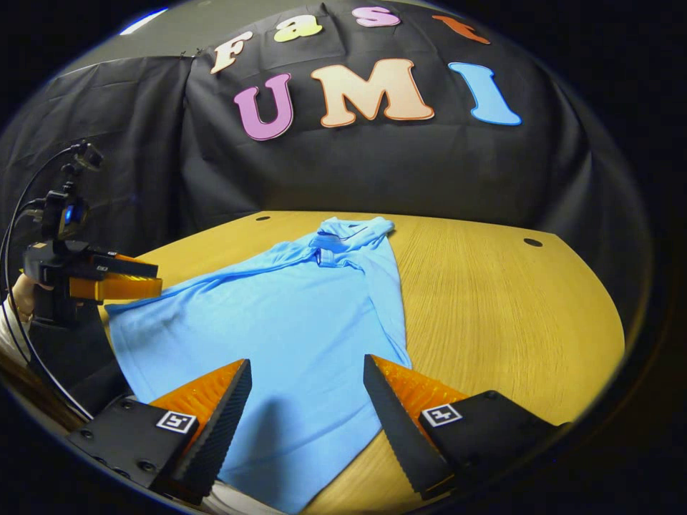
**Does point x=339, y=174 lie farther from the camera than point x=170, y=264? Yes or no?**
Yes

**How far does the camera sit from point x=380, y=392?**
About 105 millimeters

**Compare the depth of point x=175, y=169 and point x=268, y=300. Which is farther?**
Point x=175, y=169

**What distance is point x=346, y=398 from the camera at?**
About 145 millimeters

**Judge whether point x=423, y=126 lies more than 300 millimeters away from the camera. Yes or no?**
Yes

